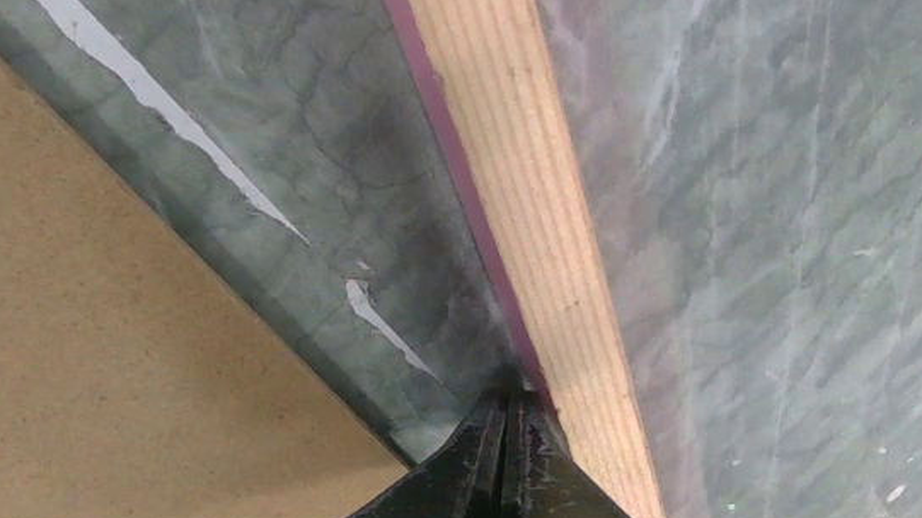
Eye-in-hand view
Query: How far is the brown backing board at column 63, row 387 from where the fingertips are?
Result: approximately 7.7 cm
